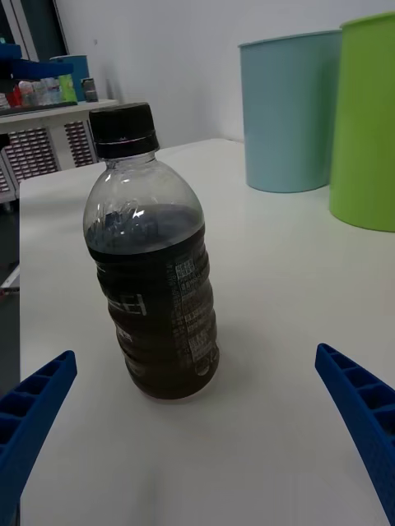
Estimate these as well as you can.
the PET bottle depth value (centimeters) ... 16
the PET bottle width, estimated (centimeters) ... 6
